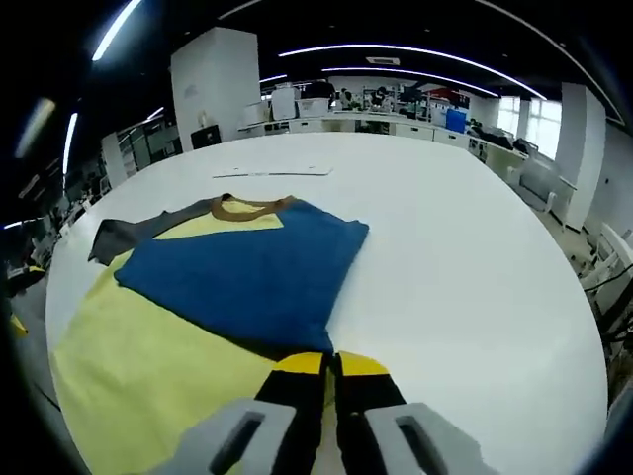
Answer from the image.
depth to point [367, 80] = 4.50 m.
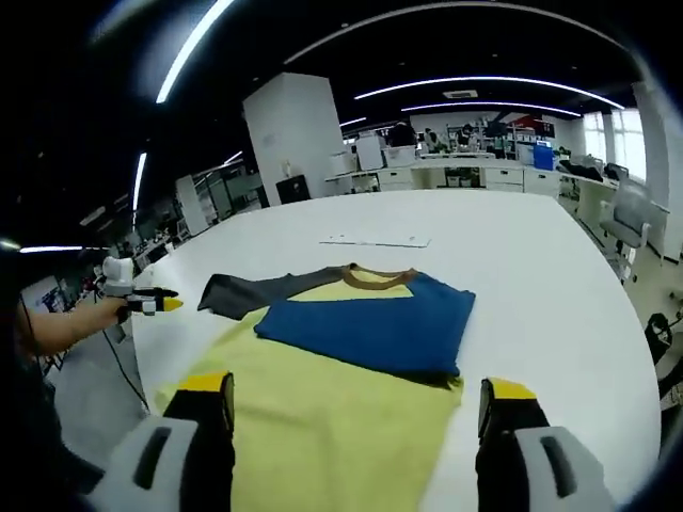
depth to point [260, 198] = 3.41 m.
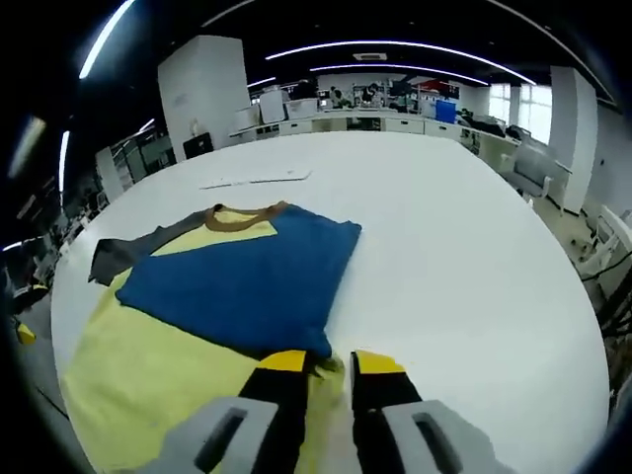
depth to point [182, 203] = 0.38 m.
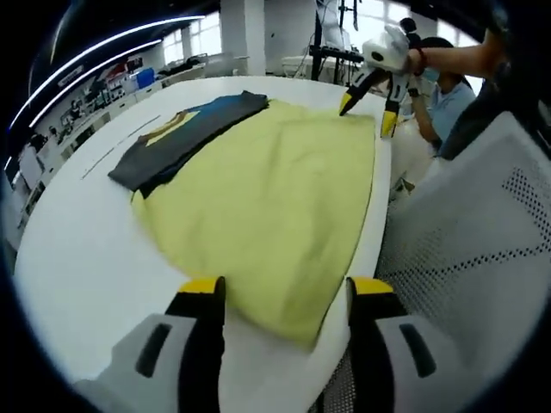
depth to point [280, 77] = 0.58 m.
